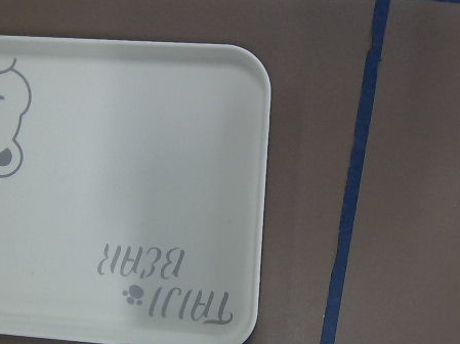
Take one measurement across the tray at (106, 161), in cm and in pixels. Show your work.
Actual span ≈ 22.3 cm
Opposite edges: (96, 342), (108, 41)
Apparent span = √((108 - 96)² + (342 - 41)²) = 301 px
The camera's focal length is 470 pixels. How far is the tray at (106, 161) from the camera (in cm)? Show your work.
Depth = focal length × actual span / apparent span = 470 × 22.3 / 301 = 34.8 cm
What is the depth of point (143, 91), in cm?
34.9
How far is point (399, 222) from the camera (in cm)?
34.2
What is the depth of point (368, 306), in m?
0.35
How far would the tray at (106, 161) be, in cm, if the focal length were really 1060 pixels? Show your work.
Depth = focal length × actual span / apparent span = 1060 × 22.3 / 301 = 78.5 cm
